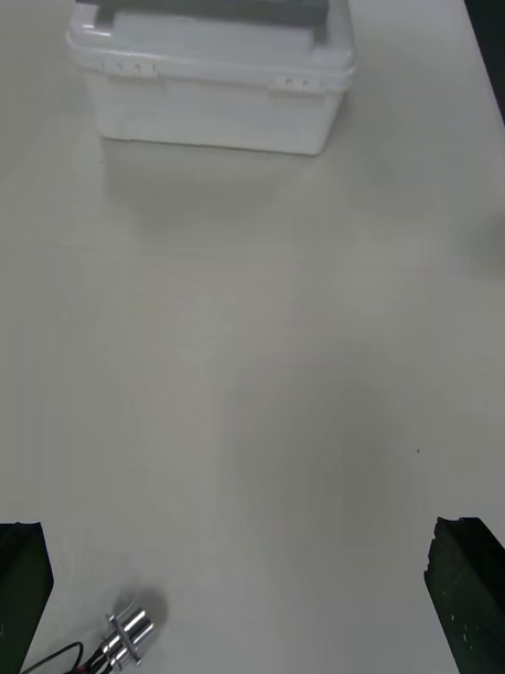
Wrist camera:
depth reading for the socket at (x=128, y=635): 261 mm.
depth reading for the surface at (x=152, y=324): 361 mm.
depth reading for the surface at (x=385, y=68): 545 mm.
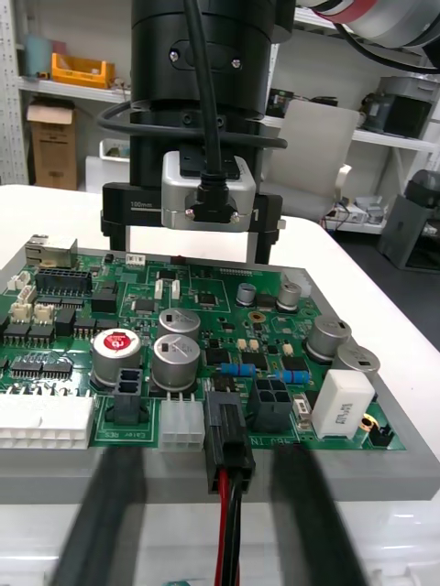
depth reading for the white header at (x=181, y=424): 114 mm.
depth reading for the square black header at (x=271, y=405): 120 mm.
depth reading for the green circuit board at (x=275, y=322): 190 mm.
